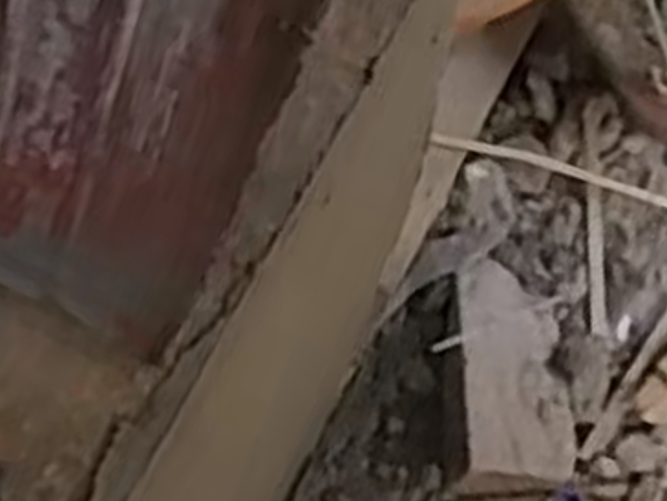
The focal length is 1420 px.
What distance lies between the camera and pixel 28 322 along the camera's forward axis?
346mm

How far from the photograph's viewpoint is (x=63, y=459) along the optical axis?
0.342 meters

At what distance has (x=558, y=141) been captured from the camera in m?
1.014

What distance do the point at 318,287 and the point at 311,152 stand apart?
0.546m

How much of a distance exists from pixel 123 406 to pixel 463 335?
24.58 inches

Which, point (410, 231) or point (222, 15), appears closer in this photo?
point (222, 15)

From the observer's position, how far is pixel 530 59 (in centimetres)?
103.3

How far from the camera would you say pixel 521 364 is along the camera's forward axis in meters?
0.963

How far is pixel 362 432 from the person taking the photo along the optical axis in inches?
39.09

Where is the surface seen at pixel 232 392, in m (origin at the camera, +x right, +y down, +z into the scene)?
(-0.065, 0.091, 0.917)

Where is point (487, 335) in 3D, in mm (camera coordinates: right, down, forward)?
(104, 57, 960)

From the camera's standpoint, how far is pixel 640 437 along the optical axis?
0.964 meters

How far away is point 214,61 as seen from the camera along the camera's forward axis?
11.09 inches

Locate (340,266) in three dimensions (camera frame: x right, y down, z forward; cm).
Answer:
(0.5, 1.0, 90.1)

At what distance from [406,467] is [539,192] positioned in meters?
0.213

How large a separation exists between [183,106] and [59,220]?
52 mm

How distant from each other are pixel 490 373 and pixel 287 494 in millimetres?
156

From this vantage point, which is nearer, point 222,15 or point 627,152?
point 222,15

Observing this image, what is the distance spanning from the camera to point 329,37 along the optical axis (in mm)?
373

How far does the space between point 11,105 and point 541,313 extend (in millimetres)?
715

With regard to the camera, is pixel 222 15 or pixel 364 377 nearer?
pixel 222 15
